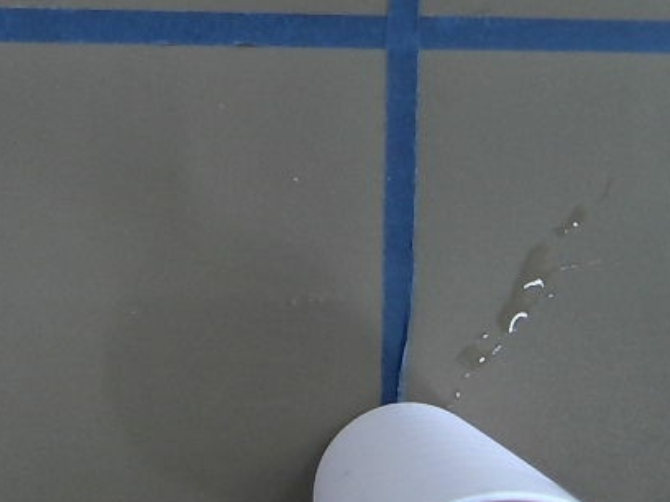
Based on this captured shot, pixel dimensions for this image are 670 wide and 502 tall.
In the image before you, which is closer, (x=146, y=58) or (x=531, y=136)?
(x=146, y=58)

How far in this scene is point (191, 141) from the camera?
0.747 feet

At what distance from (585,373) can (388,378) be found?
0.066 meters

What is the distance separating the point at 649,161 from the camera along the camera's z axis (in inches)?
9.87

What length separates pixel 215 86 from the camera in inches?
8.90

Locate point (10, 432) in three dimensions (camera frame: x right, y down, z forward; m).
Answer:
(-0.100, 0.056, 0.233)

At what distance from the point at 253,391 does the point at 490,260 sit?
0.282 feet

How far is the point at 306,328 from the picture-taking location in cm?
24.2

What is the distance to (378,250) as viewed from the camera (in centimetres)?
24.2

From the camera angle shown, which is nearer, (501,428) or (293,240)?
(293,240)

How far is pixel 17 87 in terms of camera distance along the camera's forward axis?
217 millimetres

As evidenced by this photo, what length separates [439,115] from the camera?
0.238 metres

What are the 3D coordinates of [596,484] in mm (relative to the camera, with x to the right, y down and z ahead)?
(87, 78, 266)

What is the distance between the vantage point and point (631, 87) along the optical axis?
24.6 cm

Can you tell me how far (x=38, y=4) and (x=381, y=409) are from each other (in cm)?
16.1

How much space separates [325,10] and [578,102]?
0.085 meters

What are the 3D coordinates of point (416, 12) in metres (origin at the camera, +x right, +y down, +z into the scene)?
(0.025, -0.073, 0.232)

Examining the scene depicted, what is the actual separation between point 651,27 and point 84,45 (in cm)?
17.5

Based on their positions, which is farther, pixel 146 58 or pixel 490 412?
pixel 490 412

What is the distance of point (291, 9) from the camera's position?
226mm

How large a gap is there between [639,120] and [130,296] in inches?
6.67
